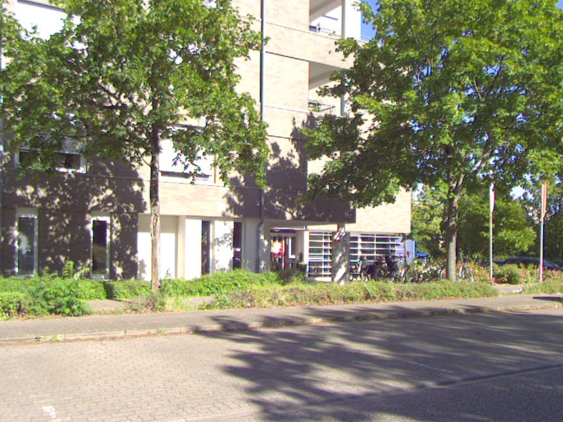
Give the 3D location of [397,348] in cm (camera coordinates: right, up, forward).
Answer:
(172, -199, 870)

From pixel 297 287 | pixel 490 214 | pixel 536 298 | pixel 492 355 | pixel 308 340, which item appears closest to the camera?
pixel 492 355

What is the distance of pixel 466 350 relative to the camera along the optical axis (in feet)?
28.1

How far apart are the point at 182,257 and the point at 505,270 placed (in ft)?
44.2

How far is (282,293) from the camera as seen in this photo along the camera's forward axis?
1374cm

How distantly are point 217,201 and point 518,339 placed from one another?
11780 mm

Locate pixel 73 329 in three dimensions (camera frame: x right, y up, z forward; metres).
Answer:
(-3.32, -1.82, 8.89)

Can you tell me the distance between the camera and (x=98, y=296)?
43.7 feet

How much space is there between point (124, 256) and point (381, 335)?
1022 cm

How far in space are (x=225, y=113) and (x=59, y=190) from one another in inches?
258

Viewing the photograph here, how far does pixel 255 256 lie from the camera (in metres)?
20.3

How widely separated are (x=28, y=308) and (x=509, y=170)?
16.8 meters

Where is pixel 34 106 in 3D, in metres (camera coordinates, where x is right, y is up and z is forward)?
(-4.90, 2.00, 11.21)

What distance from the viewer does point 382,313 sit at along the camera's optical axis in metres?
12.6

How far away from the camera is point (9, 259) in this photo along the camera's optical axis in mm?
15608

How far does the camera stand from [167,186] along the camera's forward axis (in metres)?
18.5

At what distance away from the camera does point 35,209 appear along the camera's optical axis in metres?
16.1

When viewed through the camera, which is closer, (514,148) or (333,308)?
(333,308)

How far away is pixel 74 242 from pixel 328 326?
31.1 feet

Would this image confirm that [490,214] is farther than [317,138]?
Yes

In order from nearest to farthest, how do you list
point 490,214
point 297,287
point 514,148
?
point 297,287, point 514,148, point 490,214

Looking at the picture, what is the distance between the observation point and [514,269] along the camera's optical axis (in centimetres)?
2412

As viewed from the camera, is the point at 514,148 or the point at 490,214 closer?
the point at 514,148
